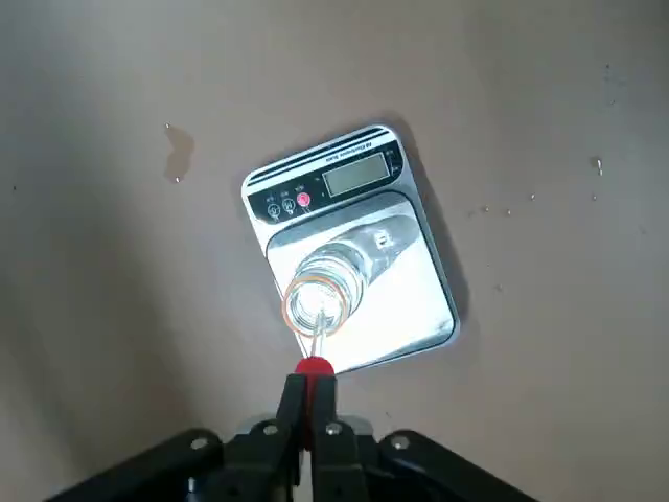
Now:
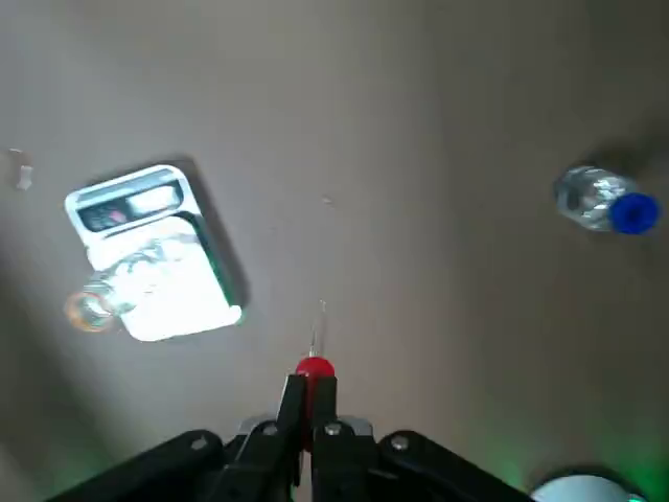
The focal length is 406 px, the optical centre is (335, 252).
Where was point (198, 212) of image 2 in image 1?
[414, 188]
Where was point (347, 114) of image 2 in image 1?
[627, 38]
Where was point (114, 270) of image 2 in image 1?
[302, 269]
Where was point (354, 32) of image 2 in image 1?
out of view
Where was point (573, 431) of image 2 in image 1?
out of view
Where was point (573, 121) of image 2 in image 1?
out of view
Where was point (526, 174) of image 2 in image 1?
out of view
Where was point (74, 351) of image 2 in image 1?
[218, 396]
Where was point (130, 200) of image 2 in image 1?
[324, 176]
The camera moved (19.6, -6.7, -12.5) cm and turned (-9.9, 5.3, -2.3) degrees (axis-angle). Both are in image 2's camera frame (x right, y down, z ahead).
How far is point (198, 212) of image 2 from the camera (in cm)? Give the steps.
Same point in image 1: (414, 188)
Lens distortion: small
With the camera's turn undone = (414, 188) rotated by (9.9, -5.3, 2.3) degrees = (382, 117)
Disparity in x = 382 - 198 = 184 px
Pixels from centre = 382 - 335 = 47 px
Depth = (focal length * move right - pixels from centre * move ahead) / disparity = (406 * 19.6 - 47 * (-12.5)) / 184 = (7957.6 - (-587.5)) / 184 = 8545.1 / 184 = 46.4 cm
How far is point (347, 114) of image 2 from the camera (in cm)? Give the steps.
Same point in image 1: (627, 38)
Lens distortion: small
With the camera's turn undone = (627, 38) rotated by (9.9, -5.3, 2.3) degrees = (611, -31)
Disparity in x = 611 - 347 = 264 px
Pixels from centre = 611 - 335 = 276 px
Depth = (focal length * move right - pixels from centre * move ahead) / disparity = (406 * 19.6 - 276 * (-12.5)) / 264 = (7957.6 - (-3450)) / 264 = 11407.6 / 264 = 43.2 cm
